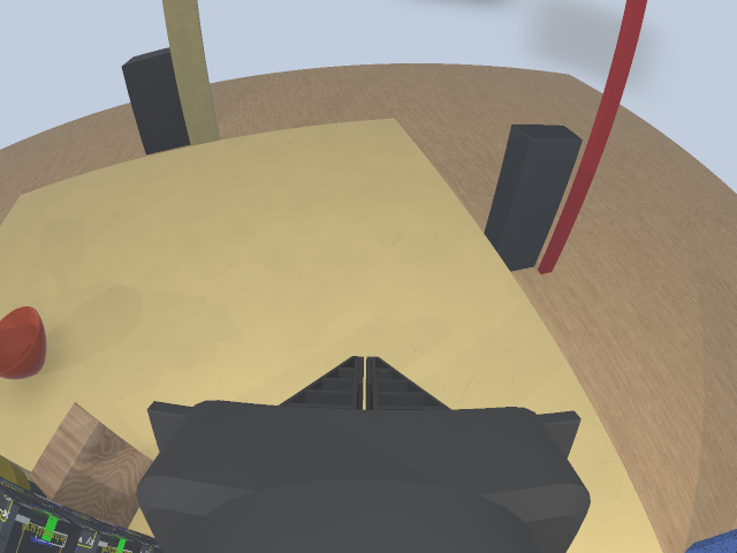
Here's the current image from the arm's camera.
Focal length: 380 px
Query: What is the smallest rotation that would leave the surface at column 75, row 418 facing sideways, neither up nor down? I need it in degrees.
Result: about 90°
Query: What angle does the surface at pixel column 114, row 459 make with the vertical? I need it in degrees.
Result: about 0°
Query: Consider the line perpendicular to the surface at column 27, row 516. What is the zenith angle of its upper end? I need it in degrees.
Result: about 90°
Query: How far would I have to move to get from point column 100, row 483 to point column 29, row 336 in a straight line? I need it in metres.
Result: about 0.24 metres
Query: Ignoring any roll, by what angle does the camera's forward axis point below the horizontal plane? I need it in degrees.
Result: about 46°
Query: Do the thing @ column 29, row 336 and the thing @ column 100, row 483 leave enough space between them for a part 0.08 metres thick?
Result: yes
